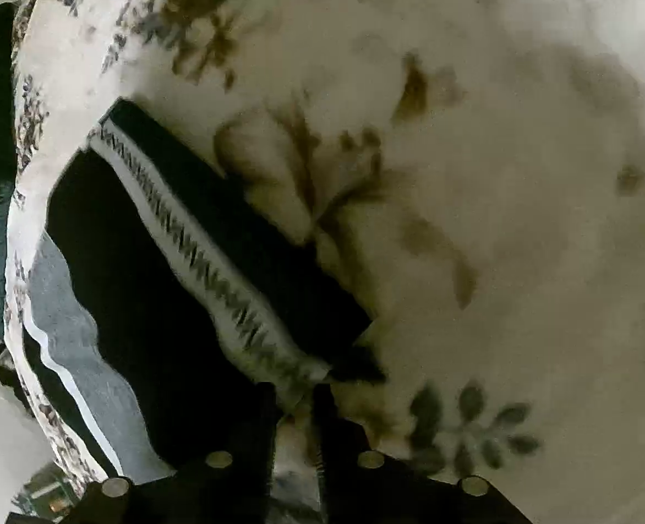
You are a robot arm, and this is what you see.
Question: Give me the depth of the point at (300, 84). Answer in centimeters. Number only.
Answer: 15.7

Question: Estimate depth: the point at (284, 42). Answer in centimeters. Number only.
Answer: 15.8

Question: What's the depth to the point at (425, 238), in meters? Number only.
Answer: 0.140

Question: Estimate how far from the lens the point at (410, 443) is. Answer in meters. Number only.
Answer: 0.152

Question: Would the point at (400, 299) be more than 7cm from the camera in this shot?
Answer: yes

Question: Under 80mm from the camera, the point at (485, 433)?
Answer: no

